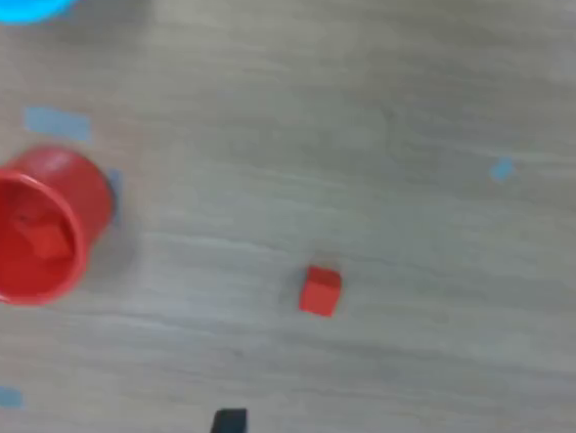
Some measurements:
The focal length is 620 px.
**Question:** Between the point at column 39, row 90 and the point at column 192, row 333, which is further from where the shot was taken?
**Answer:** That's the point at column 192, row 333.

**Question:** Distance between the point at column 69, row 207 and the point at column 352, row 176 please
Measure in millimeters. A rough figure will do.
**Answer:** Approximately 186 mm.

**Question:** distance from camera to the point at column 481, row 11? Measure in millimeters. A rough figure will do.
**Answer:** Approximately 385 mm.

**Question:** How far back from the lens is the point at column 379, row 227? Measure in millimeters. A rough figure will do.
**Answer:** 450 mm from the camera.

**Question:** distance from camera to the point at column 458, row 264? Measure in millimeters. A rough figure will do.
**Answer:** About 458 mm from the camera.

**Question:** Distance between the point at column 379, row 227 and the point at column 458, row 264 please
Measure in millimeters. A rough figure will do.
**Answer:** It's about 66 mm.

